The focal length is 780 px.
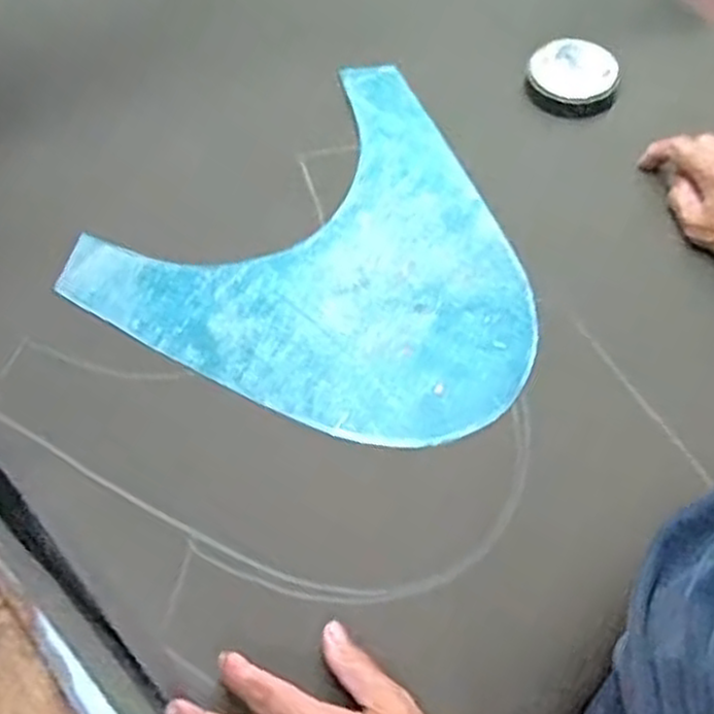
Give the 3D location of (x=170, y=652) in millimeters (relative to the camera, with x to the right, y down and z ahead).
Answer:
(-111, 175, 467)

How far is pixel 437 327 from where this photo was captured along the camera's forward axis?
57.0 cm

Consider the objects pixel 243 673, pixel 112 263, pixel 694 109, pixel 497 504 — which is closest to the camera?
pixel 243 673

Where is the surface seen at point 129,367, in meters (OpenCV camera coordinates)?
(-0.165, 0.007, 0.563)

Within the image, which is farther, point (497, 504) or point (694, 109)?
point (694, 109)

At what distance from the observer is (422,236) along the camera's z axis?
0.615 m

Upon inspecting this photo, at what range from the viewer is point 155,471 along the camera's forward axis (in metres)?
0.531

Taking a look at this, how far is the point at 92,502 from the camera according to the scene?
51.2 centimetres

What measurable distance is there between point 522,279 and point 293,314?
176 mm

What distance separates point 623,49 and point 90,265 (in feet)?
1.793

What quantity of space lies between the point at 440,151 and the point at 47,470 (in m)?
0.393

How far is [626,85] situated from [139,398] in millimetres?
565

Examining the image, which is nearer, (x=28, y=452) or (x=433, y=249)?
(x=28, y=452)

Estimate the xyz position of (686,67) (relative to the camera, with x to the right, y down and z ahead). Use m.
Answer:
(0.317, -0.278, 0.747)

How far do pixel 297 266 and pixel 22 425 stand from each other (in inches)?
8.92

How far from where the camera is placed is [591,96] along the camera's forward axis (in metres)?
0.667

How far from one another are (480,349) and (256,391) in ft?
0.536

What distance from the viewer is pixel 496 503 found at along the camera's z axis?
1.773 ft

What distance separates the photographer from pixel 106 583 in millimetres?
489

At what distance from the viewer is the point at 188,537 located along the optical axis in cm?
49.9

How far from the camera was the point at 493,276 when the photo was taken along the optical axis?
59.5cm

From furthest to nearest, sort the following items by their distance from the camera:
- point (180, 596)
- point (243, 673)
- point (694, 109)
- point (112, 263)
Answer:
point (694, 109), point (112, 263), point (180, 596), point (243, 673)

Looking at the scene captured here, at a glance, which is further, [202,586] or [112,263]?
[112,263]
